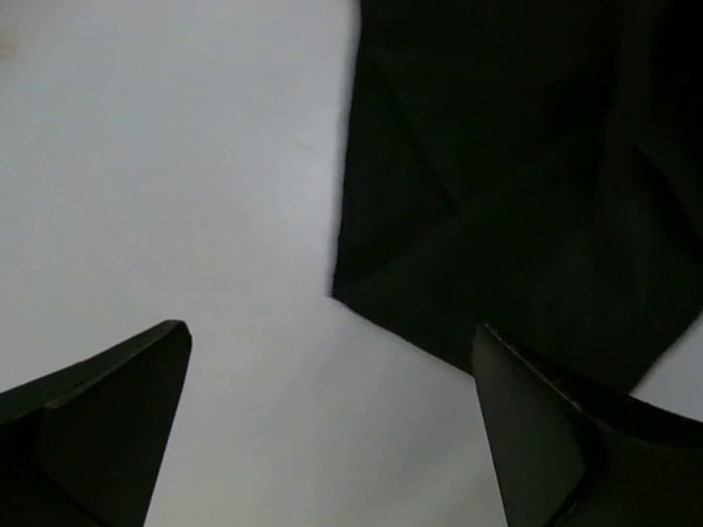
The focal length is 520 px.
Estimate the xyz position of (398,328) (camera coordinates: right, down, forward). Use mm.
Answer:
(33, 45, 356)

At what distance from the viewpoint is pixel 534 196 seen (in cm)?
34.0

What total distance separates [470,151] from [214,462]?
294 millimetres

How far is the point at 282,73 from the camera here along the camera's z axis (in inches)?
14.78

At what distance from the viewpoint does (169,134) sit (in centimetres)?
39.2

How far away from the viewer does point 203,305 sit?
386 millimetres

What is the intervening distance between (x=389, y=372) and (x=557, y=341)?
11.3 cm

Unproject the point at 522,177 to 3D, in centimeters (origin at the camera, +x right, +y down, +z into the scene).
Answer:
(11.3, -5.7, 34.2)

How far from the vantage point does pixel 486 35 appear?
34.4 cm

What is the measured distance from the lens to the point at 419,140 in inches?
13.93

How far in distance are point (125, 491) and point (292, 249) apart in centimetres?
27.1

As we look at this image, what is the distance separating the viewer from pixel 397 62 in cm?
35.7

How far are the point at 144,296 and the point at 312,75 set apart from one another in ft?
0.686

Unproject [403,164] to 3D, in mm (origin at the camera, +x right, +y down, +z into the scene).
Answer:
(36, -69, 358)

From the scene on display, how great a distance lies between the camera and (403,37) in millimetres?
356

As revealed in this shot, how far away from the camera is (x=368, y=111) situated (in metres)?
0.363

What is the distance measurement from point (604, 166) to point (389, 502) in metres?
0.269

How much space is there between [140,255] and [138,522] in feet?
1.013
